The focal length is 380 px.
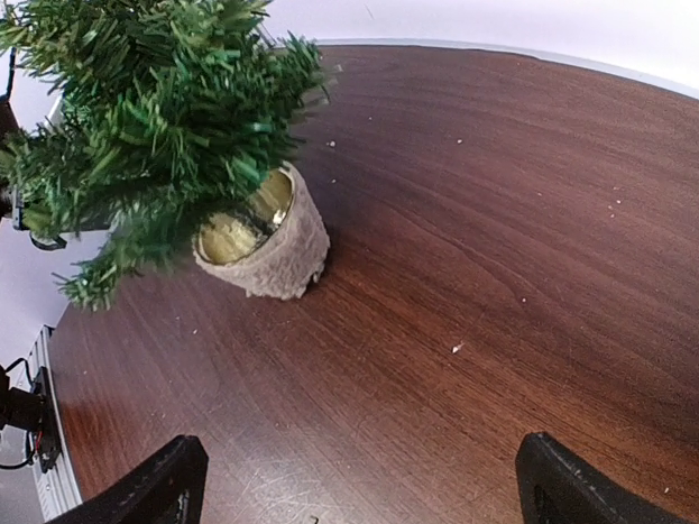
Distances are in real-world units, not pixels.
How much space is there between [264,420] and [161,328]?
0.622 ft

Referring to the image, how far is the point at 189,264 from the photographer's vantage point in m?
0.41

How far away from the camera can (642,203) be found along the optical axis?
20.6 cm

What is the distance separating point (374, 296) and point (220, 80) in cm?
18.2

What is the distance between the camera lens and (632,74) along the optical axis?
0.26 meters

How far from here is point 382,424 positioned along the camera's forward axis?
0.23 metres

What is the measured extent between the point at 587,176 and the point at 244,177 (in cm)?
23.3

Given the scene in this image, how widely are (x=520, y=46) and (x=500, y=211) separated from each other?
23.1 centimetres

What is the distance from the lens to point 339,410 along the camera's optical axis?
247 mm

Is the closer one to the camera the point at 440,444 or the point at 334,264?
the point at 440,444

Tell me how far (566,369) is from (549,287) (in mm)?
54

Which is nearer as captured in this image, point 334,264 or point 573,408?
point 573,408

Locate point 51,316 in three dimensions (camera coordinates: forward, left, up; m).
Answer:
(0.593, 0.596, -0.110)

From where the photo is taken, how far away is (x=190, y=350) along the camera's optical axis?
0.34 meters

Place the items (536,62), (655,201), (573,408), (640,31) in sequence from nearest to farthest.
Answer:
(573,408) < (655,201) < (640,31) < (536,62)

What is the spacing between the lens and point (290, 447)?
24.9cm

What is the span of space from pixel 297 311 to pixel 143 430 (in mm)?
218

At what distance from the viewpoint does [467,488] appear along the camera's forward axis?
18.5 cm

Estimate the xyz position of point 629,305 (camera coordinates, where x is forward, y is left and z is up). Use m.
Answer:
(0.186, -0.169, -0.027)

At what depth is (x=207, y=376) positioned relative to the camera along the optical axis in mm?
317

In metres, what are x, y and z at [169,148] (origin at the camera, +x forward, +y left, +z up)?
(0.144, 0.076, 0.048)

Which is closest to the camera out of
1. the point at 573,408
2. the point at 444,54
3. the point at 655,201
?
the point at 573,408

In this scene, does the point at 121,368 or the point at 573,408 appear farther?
the point at 121,368
